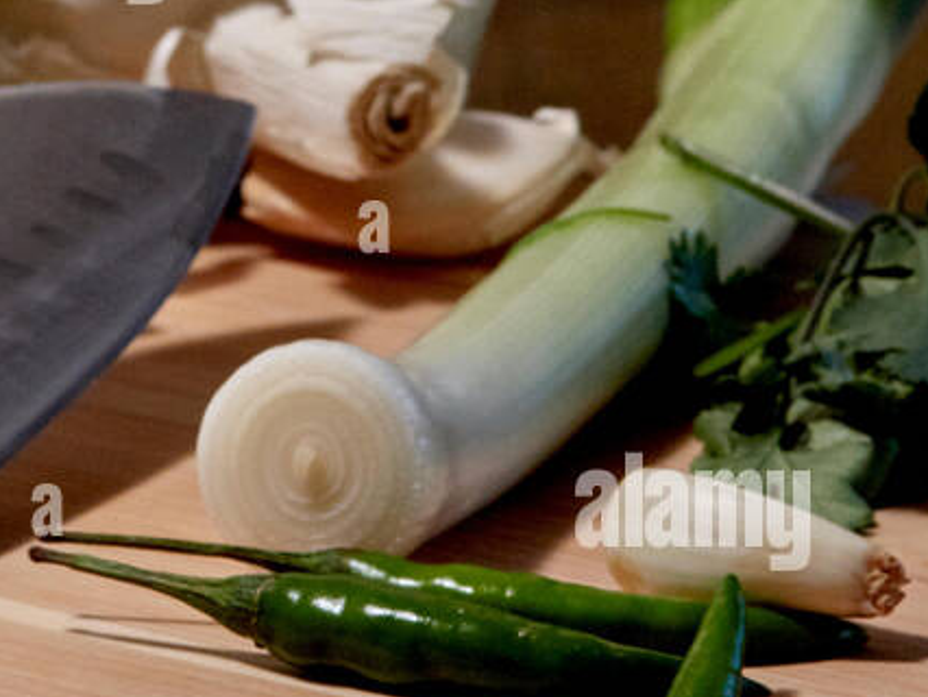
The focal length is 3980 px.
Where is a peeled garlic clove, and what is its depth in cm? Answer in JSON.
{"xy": [432, 188], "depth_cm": 44.0}
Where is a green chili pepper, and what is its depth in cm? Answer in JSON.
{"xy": [532, 593], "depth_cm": 34.6}
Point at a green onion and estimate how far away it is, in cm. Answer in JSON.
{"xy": [580, 273], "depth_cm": 39.8}
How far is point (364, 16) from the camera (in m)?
0.442
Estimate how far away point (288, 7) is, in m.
0.448
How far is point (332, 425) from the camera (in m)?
0.362
